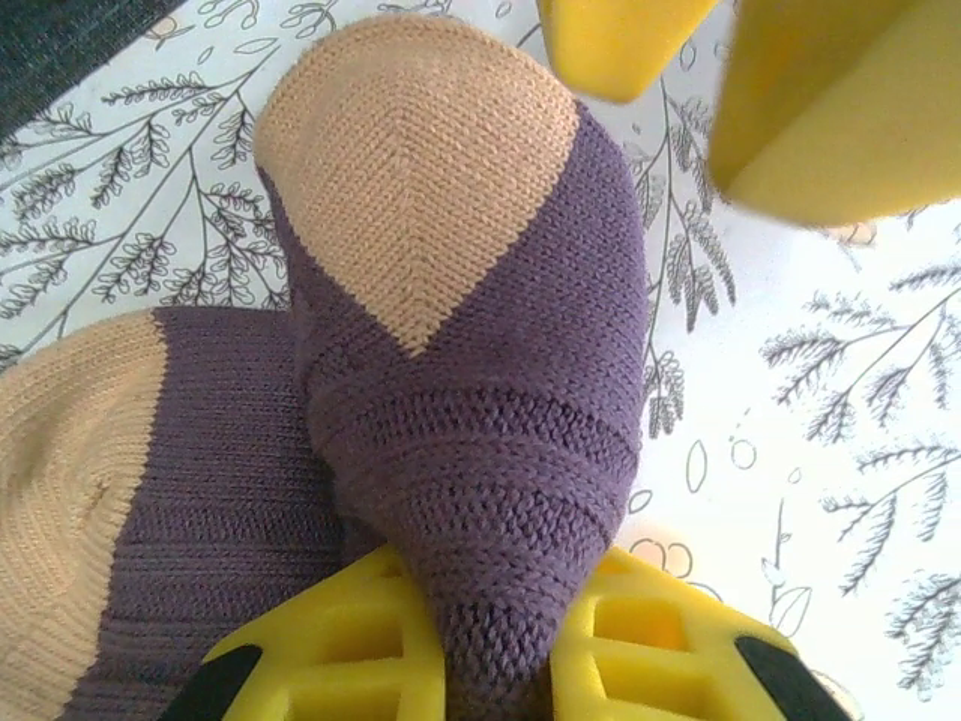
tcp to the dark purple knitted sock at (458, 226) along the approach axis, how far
0.3 inches

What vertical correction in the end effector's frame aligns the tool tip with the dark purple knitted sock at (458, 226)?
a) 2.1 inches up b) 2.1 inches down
a

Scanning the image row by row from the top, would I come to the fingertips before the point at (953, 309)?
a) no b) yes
a

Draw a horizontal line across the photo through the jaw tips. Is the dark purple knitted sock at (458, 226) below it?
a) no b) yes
a

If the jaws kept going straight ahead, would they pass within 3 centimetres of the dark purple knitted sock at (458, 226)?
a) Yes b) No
b

